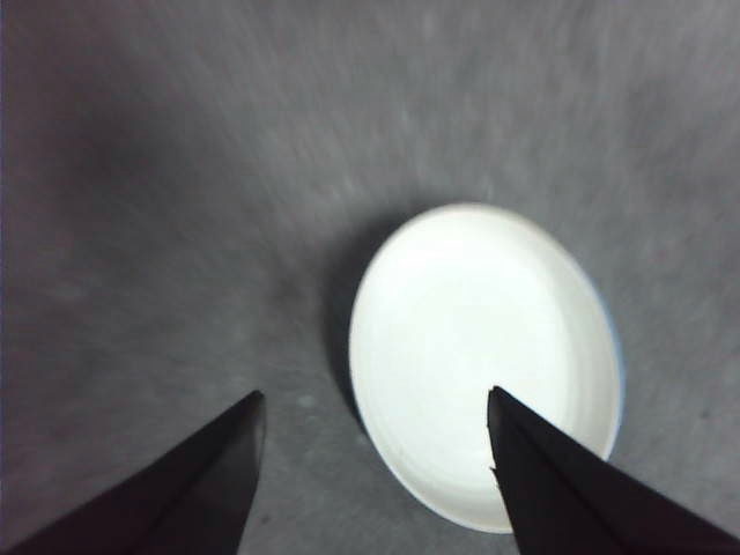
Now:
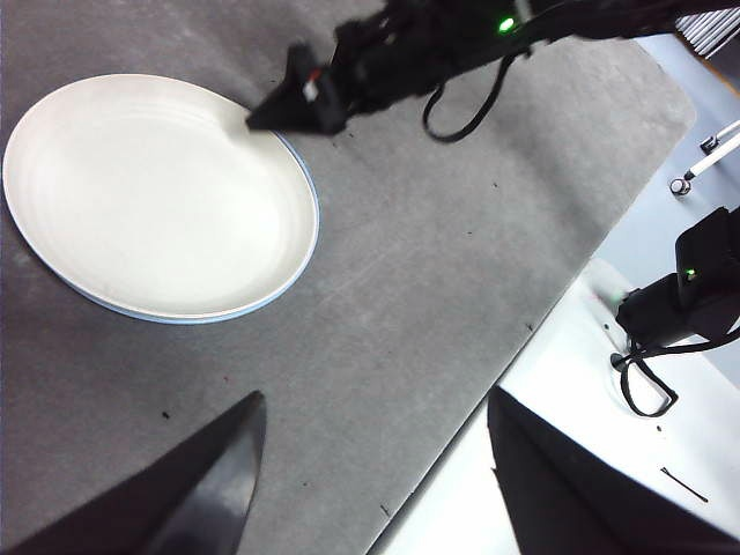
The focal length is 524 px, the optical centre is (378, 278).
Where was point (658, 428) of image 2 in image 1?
out of view
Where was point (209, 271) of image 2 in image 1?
out of view
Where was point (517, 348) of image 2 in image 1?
out of view
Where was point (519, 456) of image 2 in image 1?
on the gripper
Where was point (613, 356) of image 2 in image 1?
out of view
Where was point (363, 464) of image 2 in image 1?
out of view
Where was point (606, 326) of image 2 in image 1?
out of view
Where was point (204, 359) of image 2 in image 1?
out of view
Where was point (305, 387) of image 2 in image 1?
out of view
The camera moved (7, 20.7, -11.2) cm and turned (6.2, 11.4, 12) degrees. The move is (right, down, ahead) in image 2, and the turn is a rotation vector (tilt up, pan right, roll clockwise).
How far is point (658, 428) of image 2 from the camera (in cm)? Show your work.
Same point in image 1: out of view, so can't triangulate
Depth by eye: about 50.2 cm
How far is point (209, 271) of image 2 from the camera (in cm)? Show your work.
Same point in image 1: out of view, so can't triangulate
Depth by eye: about 37.9 cm
